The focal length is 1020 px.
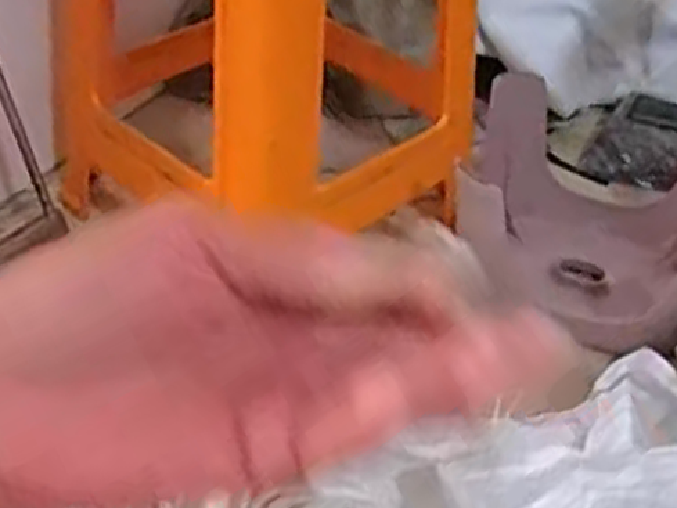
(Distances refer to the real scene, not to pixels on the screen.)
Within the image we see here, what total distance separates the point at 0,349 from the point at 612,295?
3.287ft

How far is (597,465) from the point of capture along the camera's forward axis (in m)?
0.75

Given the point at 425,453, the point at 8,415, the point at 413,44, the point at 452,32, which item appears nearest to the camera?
the point at 8,415

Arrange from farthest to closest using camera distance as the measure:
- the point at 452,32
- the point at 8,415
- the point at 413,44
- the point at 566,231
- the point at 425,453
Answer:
the point at 413,44, the point at 566,231, the point at 452,32, the point at 425,453, the point at 8,415

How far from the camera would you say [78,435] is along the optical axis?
211 mm

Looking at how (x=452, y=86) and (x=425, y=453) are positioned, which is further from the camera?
(x=452, y=86)

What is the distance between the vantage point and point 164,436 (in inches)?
8.52

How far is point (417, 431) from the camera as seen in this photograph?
0.80 meters

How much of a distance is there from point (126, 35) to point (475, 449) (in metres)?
0.72

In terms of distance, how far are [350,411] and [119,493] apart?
52 mm

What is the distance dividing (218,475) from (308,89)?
776 millimetres

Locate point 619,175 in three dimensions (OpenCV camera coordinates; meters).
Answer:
(0.349, -0.098, 1.257)

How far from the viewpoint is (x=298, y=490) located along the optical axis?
2.173 ft

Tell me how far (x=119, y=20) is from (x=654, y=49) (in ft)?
2.39

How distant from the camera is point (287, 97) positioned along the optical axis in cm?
96.8

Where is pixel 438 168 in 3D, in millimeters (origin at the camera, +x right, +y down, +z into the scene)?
(110, -94, 1116)

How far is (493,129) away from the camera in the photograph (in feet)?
3.80

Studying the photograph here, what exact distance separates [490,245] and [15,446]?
86.9 cm

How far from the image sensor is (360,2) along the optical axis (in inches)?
51.02

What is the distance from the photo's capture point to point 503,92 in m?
1.13

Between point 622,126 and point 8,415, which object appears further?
point 622,126

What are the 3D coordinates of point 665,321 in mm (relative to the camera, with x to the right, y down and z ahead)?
(322, 67, 1001)

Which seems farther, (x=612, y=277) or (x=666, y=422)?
(x=612, y=277)
